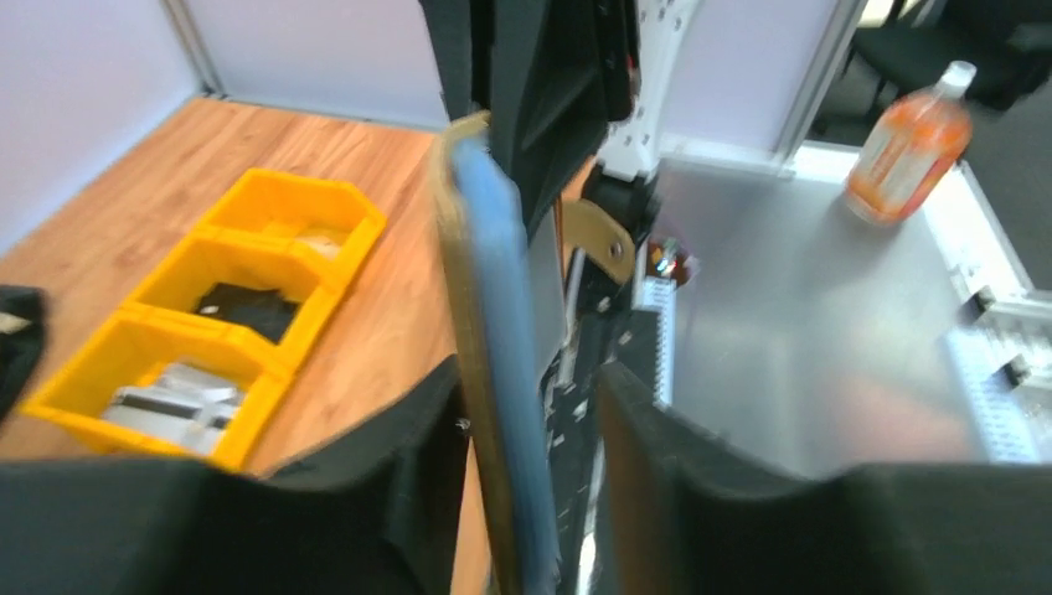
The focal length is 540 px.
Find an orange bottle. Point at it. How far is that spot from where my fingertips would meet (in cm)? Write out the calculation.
Where the fingertips would meet: pixel (533, 369), depth ≈ 14.9 cm
Orange bottle: pixel (918, 139), depth ≈ 67.2 cm
Forward = object depth − fingertip depth = 67.2 − 14.9 = 52.3 cm
Right of the fingertips ≈ 48.7 cm
Down from the fingertips ≈ -22.6 cm
Straight-line distance = √(forward² + right² + down²) = √(52.3² + 48.7² + (-22.6)²) = 75.0 cm
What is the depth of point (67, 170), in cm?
75.0
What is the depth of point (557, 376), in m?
0.591
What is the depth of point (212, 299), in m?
0.624
